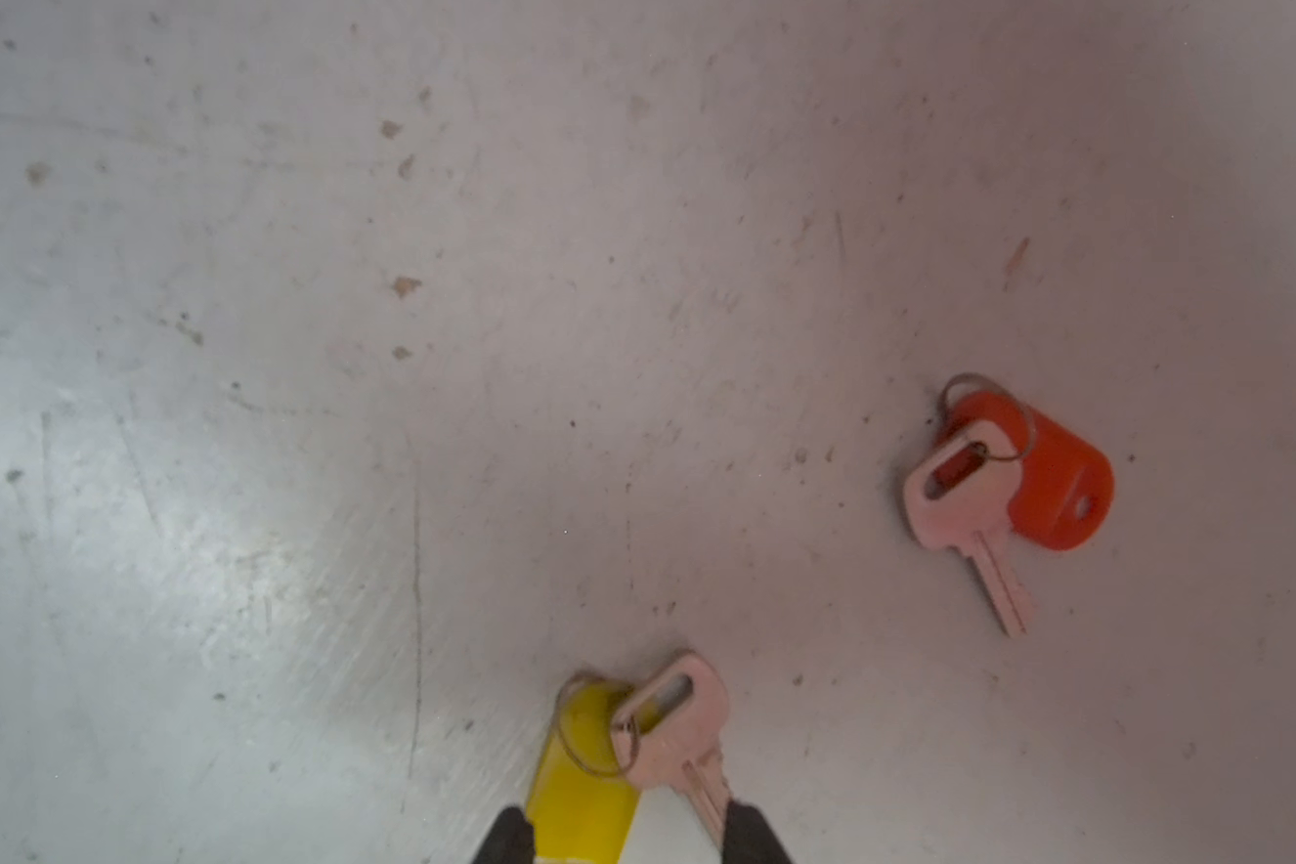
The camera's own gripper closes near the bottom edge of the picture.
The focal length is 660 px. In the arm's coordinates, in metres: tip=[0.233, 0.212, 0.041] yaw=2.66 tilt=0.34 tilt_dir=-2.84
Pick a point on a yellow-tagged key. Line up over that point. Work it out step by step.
Yellow-tagged key: pixel (672, 725)
Going straight down, the gripper lands at: (573, 721)
Error right in the picture ≈ 0.020 m
Error up in the picture ≈ -0.003 m
Picture right, in the arm's axes = (cos(yaw), sin(yaw)) = (cos(2.66), sin(2.66)) = (-0.886, 0.463)
Picture up, in the arm's axes = (-sin(yaw), cos(yaw)) = (-0.463, -0.886)
Move = error right * picture right + error up * picture up = 0.020 * (-0.886, 0.463) + (-0.003) * (-0.463, -0.886) = (-0.016, 0.012) m
Goal = tip + move = (0.233, 0.212) + (-0.016, 0.012) = (0.217, 0.224) m
Length of the move = sqrt((-0.016)^2 + 0.012^2) = 0.02000 m
Lined up before moving (within 0.02 m)? 0.02000 >= 0.02, so no
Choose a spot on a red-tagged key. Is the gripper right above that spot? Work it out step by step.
Red-tagged key: pixel (964, 505)
Going straight down, the gripper lands at: (573, 721)
Error right in the picture ≈ 0.081 m
Error up in the picture ≈ 0.035 m
Picture right, in the arm's axes = (cos(yaw), sin(yaw)) = (cos(2.66), sin(2.66)) = (-0.886, 0.463)
Picture up, in the arm's axes = (-sin(yaw), cos(yaw)) = (-0.463, -0.886)
Move = error right * picture right + error up * picture up = 0.081 * (-0.886, 0.463) + 0.035 * (-0.463, -0.886) = (-0.088, 0.006) m
Goal = tip + move = (0.233, 0.212) + (-0.088, 0.006) = (0.145, 0.218) m
Length of the move = sqrt((-0.088)^2 + 0.006^2) = 0.088 m
Lined up (within 0.02 m)? 0.088 >= 0.02, so no
